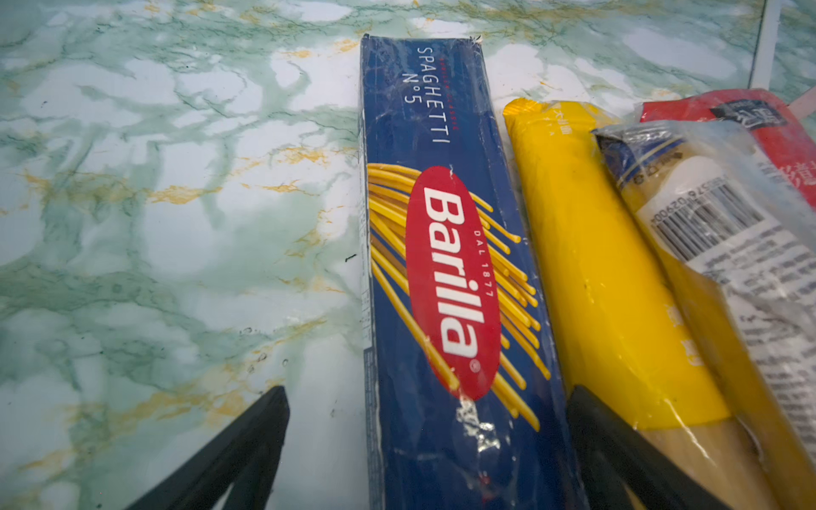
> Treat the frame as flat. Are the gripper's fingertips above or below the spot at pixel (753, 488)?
above
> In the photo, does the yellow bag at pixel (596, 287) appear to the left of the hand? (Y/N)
N
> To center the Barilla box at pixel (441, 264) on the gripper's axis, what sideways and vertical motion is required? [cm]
right: 0.7cm and up: 3.1cm
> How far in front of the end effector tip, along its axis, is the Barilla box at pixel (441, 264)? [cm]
3.0cm
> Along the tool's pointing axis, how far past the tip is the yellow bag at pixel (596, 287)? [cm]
3.4cm
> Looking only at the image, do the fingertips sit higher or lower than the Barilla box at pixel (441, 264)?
lower
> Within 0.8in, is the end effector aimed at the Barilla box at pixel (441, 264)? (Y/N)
N
